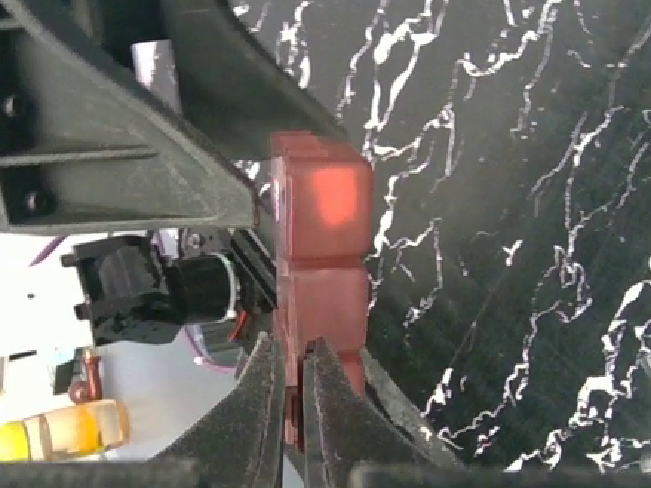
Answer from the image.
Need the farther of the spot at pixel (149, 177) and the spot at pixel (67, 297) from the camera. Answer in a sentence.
Of the spot at pixel (149, 177) and the spot at pixel (67, 297), the more distant from the viewpoint is the spot at pixel (67, 297).
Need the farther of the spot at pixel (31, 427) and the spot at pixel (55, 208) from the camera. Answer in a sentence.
Of the spot at pixel (31, 427) and the spot at pixel (55, 208), the more distant from the viewpoint is the spot at pixel (31, 427).
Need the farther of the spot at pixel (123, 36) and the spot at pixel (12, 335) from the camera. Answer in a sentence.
Of the spot at pixel (123, 36) and the spot at pixel (12, 335), the more distant from the viewpoint is the spot at pixel (12, 335).
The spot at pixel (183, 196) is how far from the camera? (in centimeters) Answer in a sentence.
From the viewpoint of this photo, the spot at pixel (183, 196) is 19.1 cm away.
